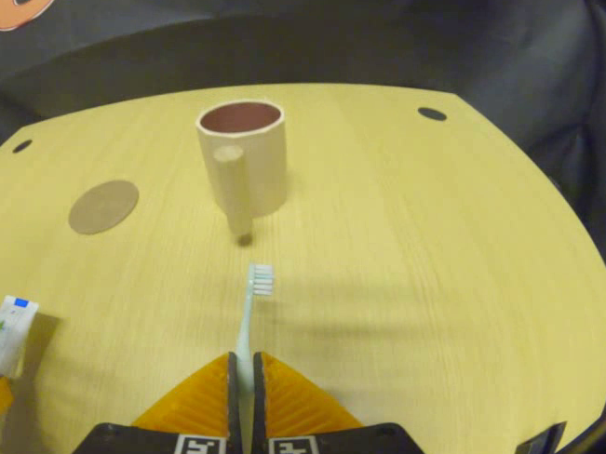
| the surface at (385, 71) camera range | 51cm |
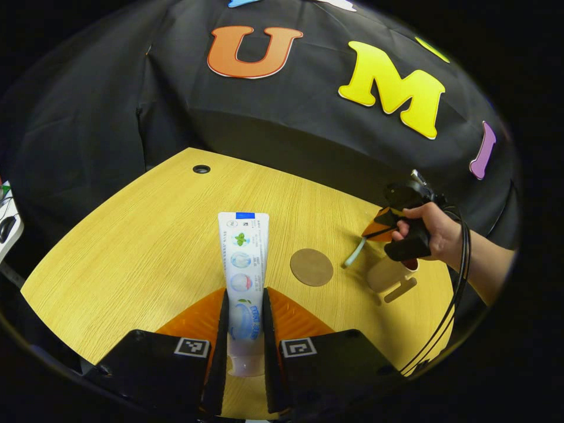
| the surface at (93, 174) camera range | 41cm |
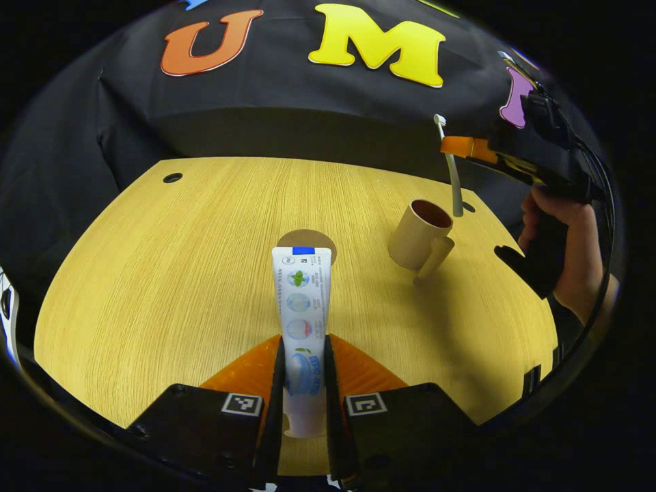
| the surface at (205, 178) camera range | 44cm |
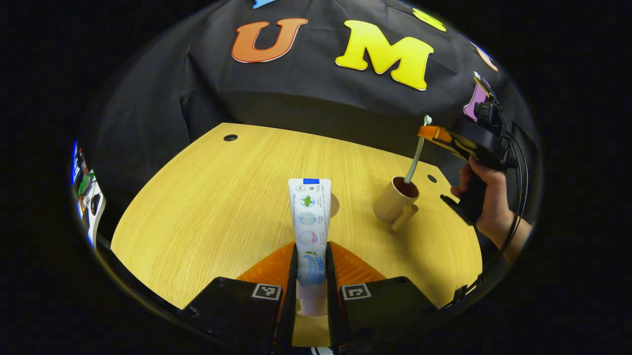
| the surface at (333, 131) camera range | 58cm |
